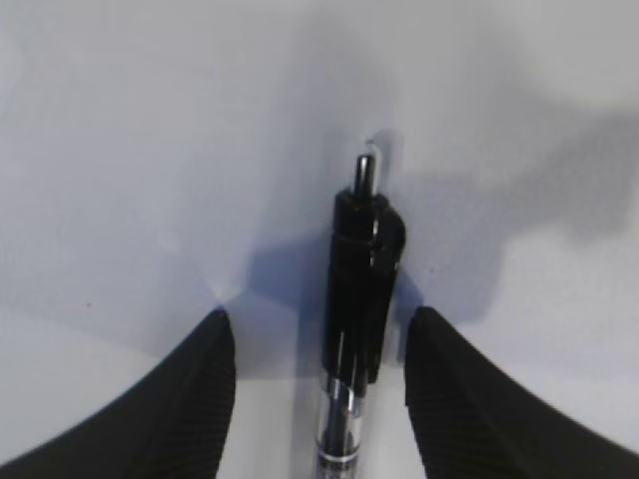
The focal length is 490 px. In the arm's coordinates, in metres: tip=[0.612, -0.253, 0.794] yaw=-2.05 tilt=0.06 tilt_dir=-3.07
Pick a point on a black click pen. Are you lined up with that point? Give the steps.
Black click pen: pixel (369, 232)
Spot straight below the gripper: (316, 323)
Error right in the picture ≈ 0.010 m
Error up in the picture ≈ 0.030 m
Picture right, in the arm's axes = (cos(yaw), sin(yaw)) = (cos(-2.05), sin(-2.05)) = (-0.461, -0.887)
Picture up, in the arm's axes = (-sin(yaw), cos(yaw)) = (0.887, -0.461)
Move = error right · picture right + error up · picture up = 0.010 · (-0.461, -0.887) + 0.030 · (0.887, -0.461) = (0.022, -0.023) m
Target = tip + move = (0.612, -0.253) + (0.022, -0.023) = (0.634, -0.276) m
Distance to move = √(0.022² + (-0.023)²) = 0.032 m
Lined up (within 0.02 m)? 0.032 ≥ 0.02, so no
